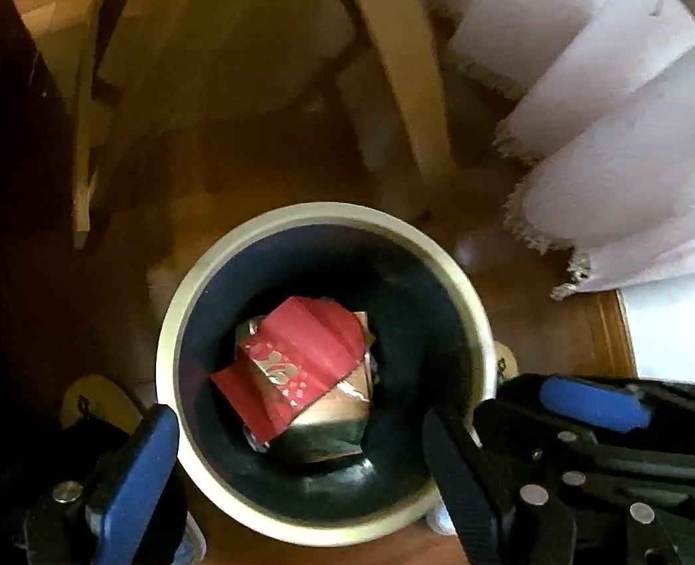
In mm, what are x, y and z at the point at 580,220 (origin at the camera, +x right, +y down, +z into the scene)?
(308, -84, 469)

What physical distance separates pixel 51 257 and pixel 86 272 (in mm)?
63

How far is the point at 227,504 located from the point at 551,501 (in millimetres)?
215

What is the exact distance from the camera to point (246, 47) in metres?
0.62

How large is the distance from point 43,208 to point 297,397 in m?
0.45

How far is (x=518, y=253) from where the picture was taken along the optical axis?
0.61 meters

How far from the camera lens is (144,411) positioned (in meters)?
0.43

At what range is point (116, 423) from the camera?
1.322 ft

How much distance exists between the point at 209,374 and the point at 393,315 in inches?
7.35

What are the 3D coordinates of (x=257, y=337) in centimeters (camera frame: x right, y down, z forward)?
(-8.6, 5.3, 38.1)

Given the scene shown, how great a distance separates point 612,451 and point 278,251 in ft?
0.89

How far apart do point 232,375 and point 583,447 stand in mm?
342

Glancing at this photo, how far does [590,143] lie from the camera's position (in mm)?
387

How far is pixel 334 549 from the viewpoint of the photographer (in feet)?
1.48

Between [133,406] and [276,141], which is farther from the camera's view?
[276,141]

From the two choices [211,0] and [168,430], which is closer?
[168,430]

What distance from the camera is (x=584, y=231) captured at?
0.48m

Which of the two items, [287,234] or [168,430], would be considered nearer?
[168,430]

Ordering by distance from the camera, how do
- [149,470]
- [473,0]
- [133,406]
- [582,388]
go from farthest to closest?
[473,0] > [133,406] > [582,388] > [149,470]

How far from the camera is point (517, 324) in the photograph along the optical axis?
0.58 metres

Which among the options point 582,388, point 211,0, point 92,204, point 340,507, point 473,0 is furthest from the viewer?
point 473,0

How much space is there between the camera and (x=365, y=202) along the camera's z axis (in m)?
0.59

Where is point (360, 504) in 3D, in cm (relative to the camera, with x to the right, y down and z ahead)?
(1.4, 17.2, 28.4)
